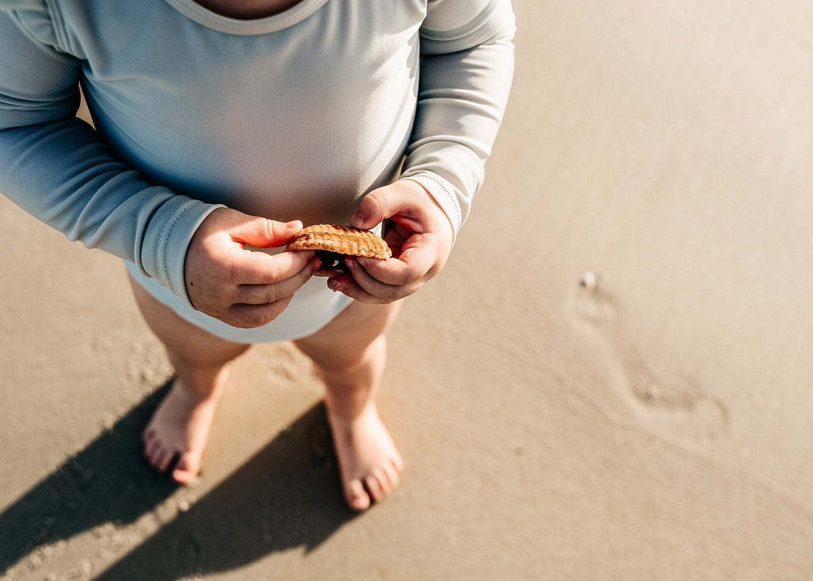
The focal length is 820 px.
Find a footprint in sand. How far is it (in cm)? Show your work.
Position in the image: (639, 375)
Opposite edges: (570, 295), (707, 439)
Size in pixels = √((707 − 570)² + (439 − 295)²) = 199 px
Physical size ≈ 17.0 cm
Distance = focal length × physical size / size in pixels = 820 × 17.0 / 199 = 70.1 cm
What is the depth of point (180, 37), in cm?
35.7
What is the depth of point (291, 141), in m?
0.393
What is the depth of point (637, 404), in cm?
70.0
